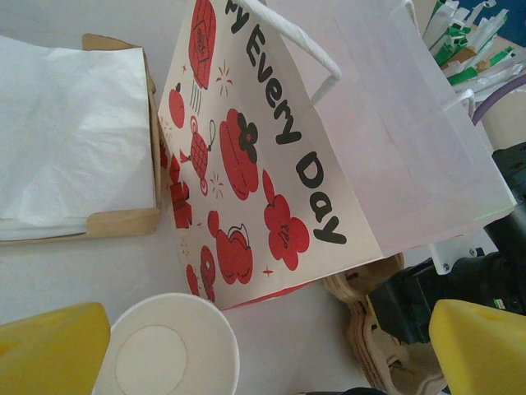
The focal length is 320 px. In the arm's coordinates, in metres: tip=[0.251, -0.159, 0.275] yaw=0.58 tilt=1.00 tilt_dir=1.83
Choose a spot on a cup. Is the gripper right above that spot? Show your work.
Cup: pixel (168, 350)
Where the gripper would land: (153, 348)
Gap right in the image ≈ 0.013 m
Gap up in the image ≈ 0.000 m
Image right, in the arm's axes = (cos(yaw), sin(yaw)) = (cos(0.58), sin(0.58)) = (0.836, 0.548)
Image up, in the arm's axes = (-sin(yaw), cos(yaw)) = (-0.548, 0.836)
Move = gap right × image right + gap up × image up = 0.013 × (0.836, 0.548) + 0.000 × (-0.548, 0.836) = (0.011, 0.007) m
New position = tip + move = (0.251, -0.159) + (0.011, 0.007) = (0.262, -0.152) m
Length of the move = √(0.011² + 0.007²) = 0.013 m
Lined up (within 0.02 m)? 0.013 < 0.02, so yes
